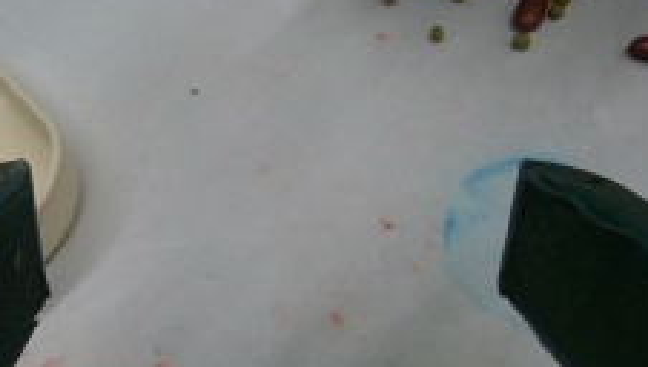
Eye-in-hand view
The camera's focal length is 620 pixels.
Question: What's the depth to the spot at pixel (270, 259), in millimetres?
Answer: About 166 mm from the camera.

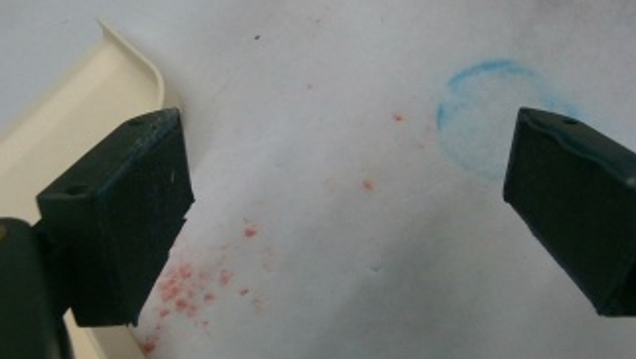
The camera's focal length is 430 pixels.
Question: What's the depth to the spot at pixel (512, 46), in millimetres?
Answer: About 159 mm from the camera.

